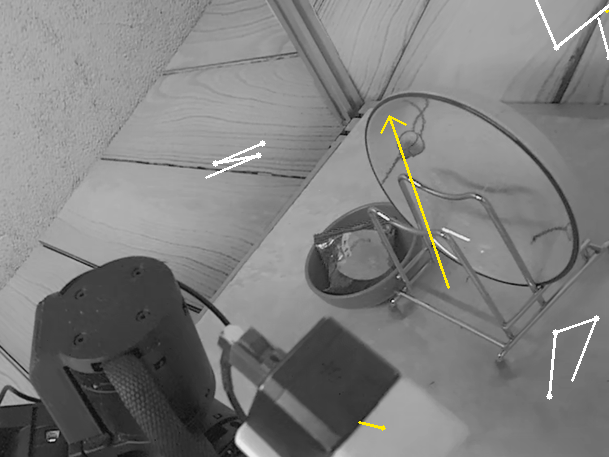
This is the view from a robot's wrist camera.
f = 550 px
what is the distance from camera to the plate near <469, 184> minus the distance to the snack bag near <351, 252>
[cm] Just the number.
-13.4

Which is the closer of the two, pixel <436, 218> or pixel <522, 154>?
pixel <522, 154>

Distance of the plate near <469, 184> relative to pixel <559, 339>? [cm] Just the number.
13.5

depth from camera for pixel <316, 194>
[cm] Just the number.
76.5

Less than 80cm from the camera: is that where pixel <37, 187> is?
yes

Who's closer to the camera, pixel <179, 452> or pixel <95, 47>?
pixel <179, 452>

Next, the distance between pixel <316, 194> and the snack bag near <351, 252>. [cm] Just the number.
17.4

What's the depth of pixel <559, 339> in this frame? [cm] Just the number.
49.6

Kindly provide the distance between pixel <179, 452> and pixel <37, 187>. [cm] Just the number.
51.6

